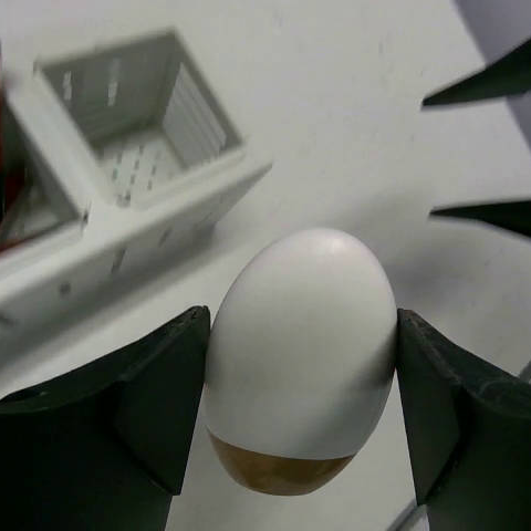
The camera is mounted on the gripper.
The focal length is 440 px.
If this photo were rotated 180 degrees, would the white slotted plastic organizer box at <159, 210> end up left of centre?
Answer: No
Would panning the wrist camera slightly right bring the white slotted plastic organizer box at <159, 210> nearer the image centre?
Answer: No
